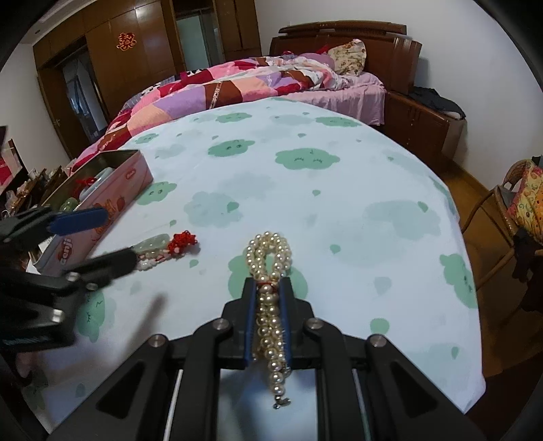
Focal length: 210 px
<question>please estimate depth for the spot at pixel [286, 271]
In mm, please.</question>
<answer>132 millimeters or so.</answer>
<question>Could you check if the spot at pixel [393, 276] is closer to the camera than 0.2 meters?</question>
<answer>yes</answer>
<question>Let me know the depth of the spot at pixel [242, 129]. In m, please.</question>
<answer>Maybe 0.291 meters.</answer>
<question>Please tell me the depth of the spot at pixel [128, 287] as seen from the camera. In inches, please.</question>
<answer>It's 5.5 inches away.</answer>
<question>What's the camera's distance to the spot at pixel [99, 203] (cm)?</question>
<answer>Around 17.5 centimeters.</answer>
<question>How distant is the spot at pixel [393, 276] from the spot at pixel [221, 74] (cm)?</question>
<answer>I'd say 134.5 centimeters.</answer>
